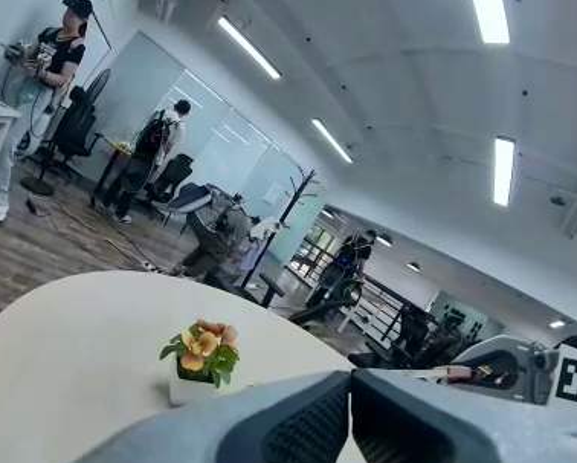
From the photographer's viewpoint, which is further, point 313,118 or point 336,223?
point 336,223

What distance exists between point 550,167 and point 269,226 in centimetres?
378.2

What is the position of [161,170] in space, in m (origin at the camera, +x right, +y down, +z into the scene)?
(-2.139, -1.021, 3.793)

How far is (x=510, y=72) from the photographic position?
1474mm

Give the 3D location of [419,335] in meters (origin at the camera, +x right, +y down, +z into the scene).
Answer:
(1.576, 1.298, 2.359)

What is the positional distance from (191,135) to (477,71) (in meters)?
4.412

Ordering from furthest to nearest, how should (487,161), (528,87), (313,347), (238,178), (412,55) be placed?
(238,178)
(487,161)
(412,55)
(528,87)
(313,347)

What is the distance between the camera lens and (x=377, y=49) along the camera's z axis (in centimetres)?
263.4

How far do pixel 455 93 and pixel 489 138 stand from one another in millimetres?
839

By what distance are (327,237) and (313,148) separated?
217.3 centimetres

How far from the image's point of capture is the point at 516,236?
270.7 cm

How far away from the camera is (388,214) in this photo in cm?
472.1

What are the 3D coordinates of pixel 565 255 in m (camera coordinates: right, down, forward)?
(4.298, 0.261, 1.980)

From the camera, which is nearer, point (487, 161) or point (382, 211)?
point (487, 161)

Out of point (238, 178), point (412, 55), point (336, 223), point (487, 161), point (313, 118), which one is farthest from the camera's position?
point (336, 223)

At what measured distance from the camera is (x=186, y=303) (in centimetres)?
65.0

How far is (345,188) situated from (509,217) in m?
3.840

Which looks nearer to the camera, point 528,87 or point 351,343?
point 528,87

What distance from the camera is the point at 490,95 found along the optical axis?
6.240 feet

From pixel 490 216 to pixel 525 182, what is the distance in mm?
948

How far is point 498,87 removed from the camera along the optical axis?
1.742 metres

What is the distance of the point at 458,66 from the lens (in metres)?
1.955

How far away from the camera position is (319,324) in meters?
3.267
